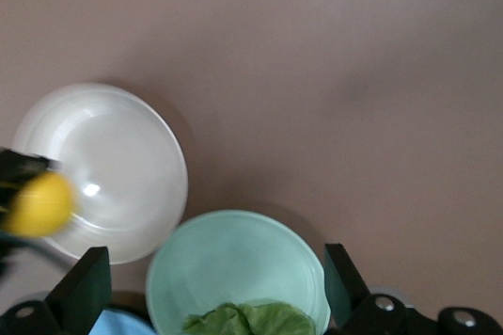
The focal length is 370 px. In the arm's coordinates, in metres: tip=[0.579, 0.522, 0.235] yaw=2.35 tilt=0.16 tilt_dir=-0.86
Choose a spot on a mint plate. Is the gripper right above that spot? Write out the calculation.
Mint plate: at (236, 262)
Where the gripper would land: (265, 150)
Error right in the image ≈ -0.032 m
Error up in the image ≈ -0.123 m
Image right, in the arm's axes = (cos(yaw), sin(yaw)) = (cos(2.35), sin(2.35)) = (-0.703, 0.711)
Image up, in the arm's axes = (-sin(yaw), cos(yaw)) = (-0.711, -0.703)
Move = error right · image right + error up · image up = -0.032 · (-0.703, 0.711) + (-0.123) · (-0.711, -0.703) = (0.110, 0.064) m
Target = tip + move = (0.579, 0.522) + (0.110, 0.064) = (0.689, 0.586) m
Length of the move = √(0.110² + 0.064²) = 0.127 m
Lined up (within 0.02 m)? 0.127 ≥ 0.02, so no
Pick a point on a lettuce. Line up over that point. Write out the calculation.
Lettuce: at (250, 323)
Where the gripper would land: (265, 150)
Error right in the image ≈ -0.015 m
Error up in the image ≈ -0.189 m
Image right, in the arm's axes = (cos(yaw), sin(yaw)) = (cos(2.35), sin(2.35)) = (-0.703, 0.711)
Image up, in the arm's axes = (-sin(yaw), cos(yaw)) = (-0.711, -0.703)
Move = error right · image right + error up · image up = -0.015 · (-0.703, 0.711) + (-0.189) · (-0.711, -0.703) = (0.145, 0.122) m
Target = tip + move = (0.579, 0.522) + (0.145, 0.122) = (0.724, 0.644) m
Length of the move = √(0.145² + 0.122²) = 0.189 m
Lined up before the move (within 0.02 m)? 0.189 ≥ 0.02, so no
